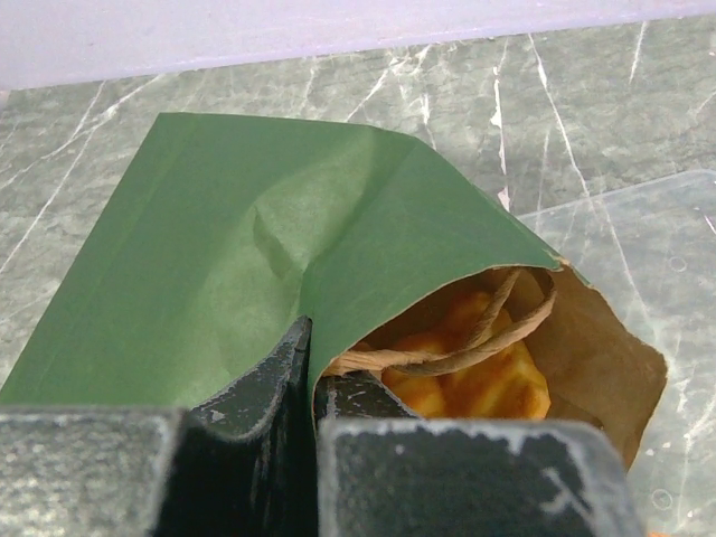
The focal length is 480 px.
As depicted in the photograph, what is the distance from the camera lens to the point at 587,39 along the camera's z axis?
417mm

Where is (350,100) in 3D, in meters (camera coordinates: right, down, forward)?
(-0.007, -0.150, 0.431)

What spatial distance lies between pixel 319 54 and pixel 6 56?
33.1 cm

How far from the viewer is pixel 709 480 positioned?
283mm

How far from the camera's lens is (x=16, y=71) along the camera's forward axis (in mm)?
498

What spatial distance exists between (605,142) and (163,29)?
400 millimetres

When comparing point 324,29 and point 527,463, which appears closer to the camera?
point 527,463

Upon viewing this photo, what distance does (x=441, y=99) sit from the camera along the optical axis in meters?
0.42

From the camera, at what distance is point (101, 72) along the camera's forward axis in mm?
492

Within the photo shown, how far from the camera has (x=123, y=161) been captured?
1.460ft

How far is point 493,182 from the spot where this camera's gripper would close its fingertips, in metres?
0.27

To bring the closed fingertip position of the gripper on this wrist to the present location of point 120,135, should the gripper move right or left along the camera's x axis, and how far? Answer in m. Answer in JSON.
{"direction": "left", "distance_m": 0.219}

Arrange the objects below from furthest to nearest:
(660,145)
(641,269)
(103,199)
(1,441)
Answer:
(103,199) > (660,145) > (641,269) > (1,441)

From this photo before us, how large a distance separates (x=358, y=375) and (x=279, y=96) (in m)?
0.40

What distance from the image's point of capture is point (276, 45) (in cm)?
45.7

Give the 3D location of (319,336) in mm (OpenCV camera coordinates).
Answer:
(-10, 18, 126)

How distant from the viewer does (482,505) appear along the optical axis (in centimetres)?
3.1

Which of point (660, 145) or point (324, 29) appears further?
point (324, 29)

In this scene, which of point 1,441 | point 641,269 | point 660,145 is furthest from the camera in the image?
point 660,145

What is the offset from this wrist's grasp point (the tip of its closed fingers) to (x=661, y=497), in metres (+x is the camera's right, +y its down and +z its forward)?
(0.188, 0.114, 0.134)

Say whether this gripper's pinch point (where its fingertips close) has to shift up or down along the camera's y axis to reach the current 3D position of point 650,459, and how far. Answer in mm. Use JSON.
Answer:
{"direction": "down", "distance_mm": 95}

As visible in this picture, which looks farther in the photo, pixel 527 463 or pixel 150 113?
pixel 150 113

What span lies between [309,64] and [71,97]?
258 mm

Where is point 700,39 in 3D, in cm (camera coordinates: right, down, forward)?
(27.7, -18.5, 39.9)

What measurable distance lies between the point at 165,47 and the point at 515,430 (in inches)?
20.77

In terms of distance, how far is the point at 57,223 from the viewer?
0.43 meters
